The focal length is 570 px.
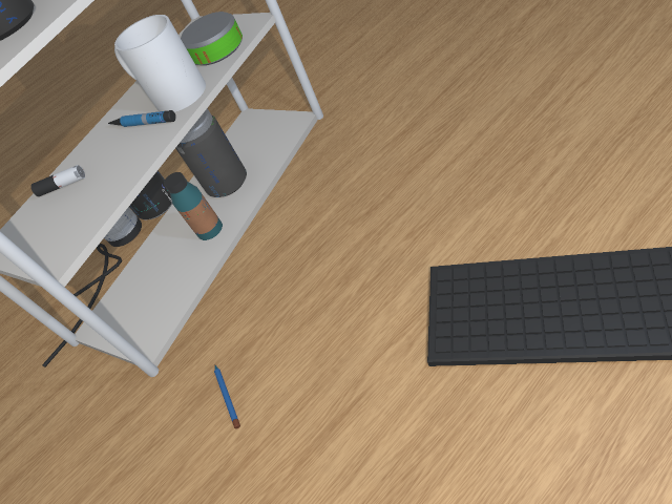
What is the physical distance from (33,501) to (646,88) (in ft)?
3.140

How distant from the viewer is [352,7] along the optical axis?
1.194 metres

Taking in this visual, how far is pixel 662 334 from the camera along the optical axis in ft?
1.841

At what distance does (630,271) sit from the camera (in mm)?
613

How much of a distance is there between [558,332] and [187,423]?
1.434ft

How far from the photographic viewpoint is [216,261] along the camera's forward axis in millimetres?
830

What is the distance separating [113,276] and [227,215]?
20.5cm

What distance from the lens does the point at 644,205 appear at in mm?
678

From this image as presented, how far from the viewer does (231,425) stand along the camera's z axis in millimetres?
667

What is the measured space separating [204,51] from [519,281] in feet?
1.692

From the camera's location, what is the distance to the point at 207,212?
83.8 centimetres

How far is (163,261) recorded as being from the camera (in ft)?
2.844

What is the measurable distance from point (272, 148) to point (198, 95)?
21.7cm

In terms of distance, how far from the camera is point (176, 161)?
1.044 meters

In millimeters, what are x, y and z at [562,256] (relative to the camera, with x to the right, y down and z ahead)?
(257, 5, 653)

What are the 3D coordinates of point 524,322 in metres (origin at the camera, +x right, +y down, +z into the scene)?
(0.202, 0.076, 0.617)

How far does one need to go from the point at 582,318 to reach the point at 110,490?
0.562 metres

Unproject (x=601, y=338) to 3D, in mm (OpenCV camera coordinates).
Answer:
(266, 87, 577)
